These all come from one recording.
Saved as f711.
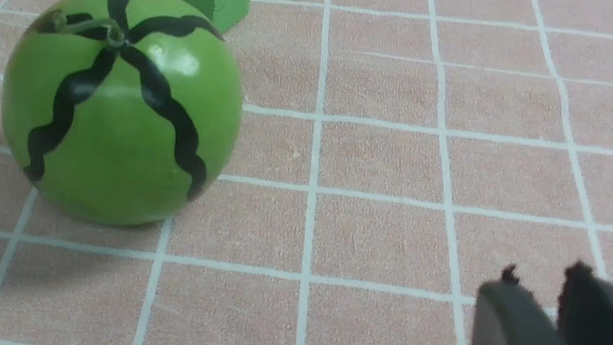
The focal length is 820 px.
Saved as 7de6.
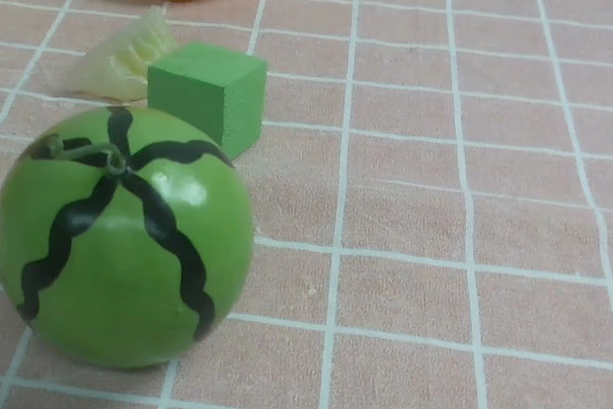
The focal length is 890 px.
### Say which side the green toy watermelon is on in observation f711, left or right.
left

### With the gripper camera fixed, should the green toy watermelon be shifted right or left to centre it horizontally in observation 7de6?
right

